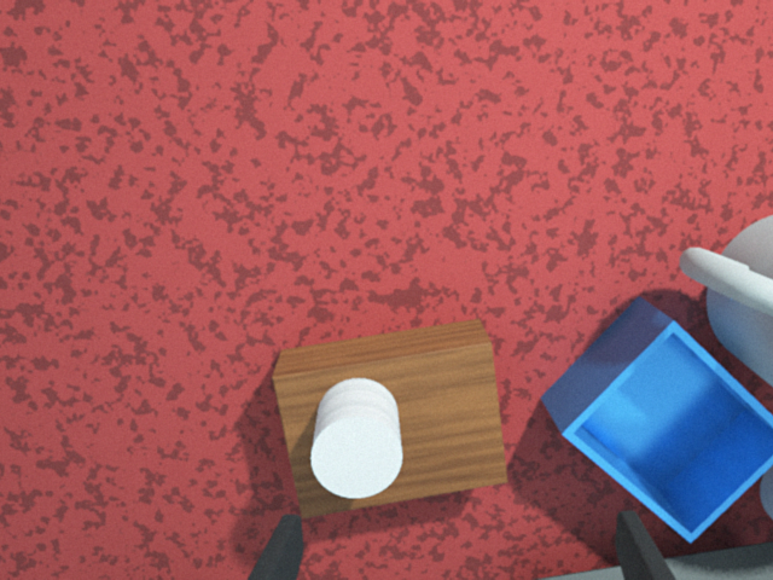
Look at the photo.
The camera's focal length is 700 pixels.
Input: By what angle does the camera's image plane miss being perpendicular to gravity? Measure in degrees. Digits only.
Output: 15
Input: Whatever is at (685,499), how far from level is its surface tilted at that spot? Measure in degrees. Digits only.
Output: 90
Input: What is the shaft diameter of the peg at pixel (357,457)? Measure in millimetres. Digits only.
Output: 28
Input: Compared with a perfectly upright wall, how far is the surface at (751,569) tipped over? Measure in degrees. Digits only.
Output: 46
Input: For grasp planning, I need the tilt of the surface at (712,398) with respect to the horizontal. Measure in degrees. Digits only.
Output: 0
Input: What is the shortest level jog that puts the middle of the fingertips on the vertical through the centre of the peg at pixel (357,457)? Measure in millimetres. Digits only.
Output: 27
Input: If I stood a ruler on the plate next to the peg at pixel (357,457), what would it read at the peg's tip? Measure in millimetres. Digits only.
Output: 30
